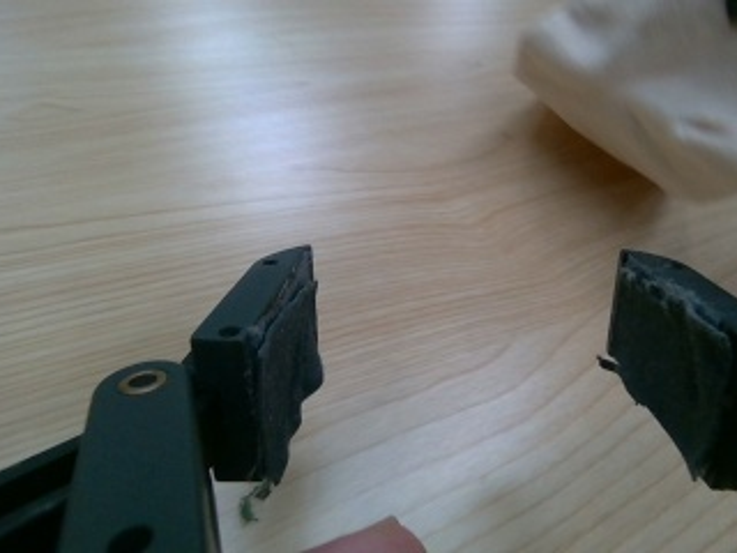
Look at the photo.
Tell which is farther away: the spot at pixel (x=498, y=134) or the spot at pixel (x=394, y=411).
=> The spot at pixel (x=498, y=134)
What's the range from the camera to the spot at pixel (x=698, y=123)? Roughly is fine.
=> ~15 cm
Is the separation between the spot at pixel (x=153, y=118) and the camera under 30 cm?
=> Yes
If I'm looking through this camera, how far away is the spot at pixel (x=19, y=183)? Roughly is fine.
=> ~17 cm
Which sits further from the lens, the spot at pixel (x=351, y=450) or the spot at pixel (x=137, y=148)?
=> The spot at pixel (x=137, y=148)
